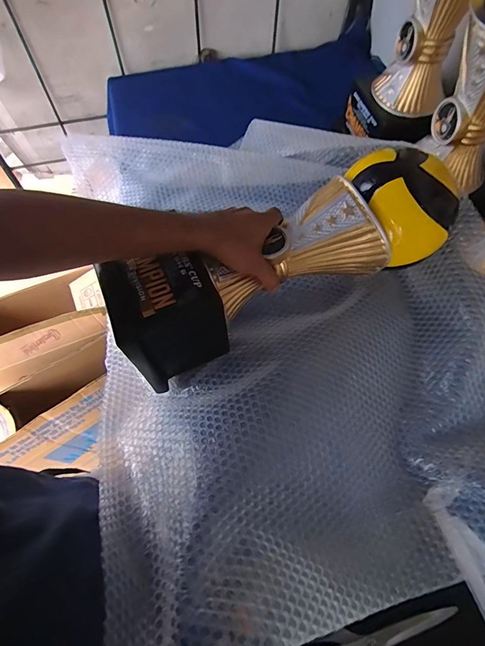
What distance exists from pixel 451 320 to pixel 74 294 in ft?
3.596

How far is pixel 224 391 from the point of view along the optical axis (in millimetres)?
506

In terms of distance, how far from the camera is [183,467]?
432mm

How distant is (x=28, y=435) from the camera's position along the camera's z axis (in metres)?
0.871

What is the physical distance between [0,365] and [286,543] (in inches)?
38.58

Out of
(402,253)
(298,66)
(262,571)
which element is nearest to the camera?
(262,571)

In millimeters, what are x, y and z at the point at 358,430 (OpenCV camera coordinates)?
(160, 149, 498)

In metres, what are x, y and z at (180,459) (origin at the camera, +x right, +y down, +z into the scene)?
(-0.076, 0.167, 0.442)

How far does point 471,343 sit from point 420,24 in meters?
0.525

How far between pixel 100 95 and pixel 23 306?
2.305 feet

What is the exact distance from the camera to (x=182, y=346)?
518 mm

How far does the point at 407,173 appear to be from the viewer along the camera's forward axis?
0.510m

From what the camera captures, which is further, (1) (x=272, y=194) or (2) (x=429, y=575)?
(1) (x=272, y=194)

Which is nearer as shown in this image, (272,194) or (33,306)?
(272,194)

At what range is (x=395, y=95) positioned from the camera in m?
0.678

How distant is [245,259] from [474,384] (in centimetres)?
38.5

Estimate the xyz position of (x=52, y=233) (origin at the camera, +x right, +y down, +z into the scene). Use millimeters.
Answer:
(-178, -84, 338)

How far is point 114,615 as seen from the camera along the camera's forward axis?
12.86 inches

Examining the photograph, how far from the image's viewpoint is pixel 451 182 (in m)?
0.512

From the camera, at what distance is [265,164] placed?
75.3cm

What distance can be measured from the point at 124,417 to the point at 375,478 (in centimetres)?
36.7

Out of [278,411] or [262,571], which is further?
[278,411]

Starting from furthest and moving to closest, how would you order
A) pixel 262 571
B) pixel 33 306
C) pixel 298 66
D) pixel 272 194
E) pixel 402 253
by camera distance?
pixel 33 306 → pixel 298 66 → pixel 272 194 → pixel 402 253 → pixel 262 571
